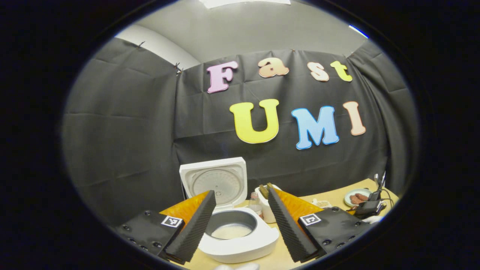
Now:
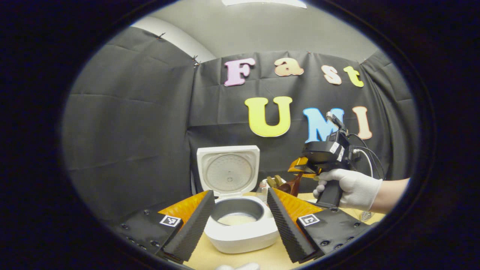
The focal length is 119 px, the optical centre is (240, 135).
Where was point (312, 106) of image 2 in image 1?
[301, 106]
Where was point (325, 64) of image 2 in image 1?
[311, 61]
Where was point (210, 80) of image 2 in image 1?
[193, 88]
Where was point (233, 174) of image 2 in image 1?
[221, 188]
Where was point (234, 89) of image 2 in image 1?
[217, 95]
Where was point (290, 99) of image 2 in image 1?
[277, 102]
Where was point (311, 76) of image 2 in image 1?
[297, 75]
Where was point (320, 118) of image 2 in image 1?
[310, 118]
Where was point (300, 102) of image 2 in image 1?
[287, 103]
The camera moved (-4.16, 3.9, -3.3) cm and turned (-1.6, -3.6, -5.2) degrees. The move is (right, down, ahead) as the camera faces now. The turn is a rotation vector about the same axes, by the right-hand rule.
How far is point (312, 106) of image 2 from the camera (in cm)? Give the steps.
Same point in image 1: (301, 106)
Lens distortion: too large to triangulate
Depth ≈ 76.7 cm
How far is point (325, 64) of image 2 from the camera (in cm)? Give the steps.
Same point in image 1: (311, 61)
Lens distortion: too large to triangulate
Depth ≈ 70.1 cm
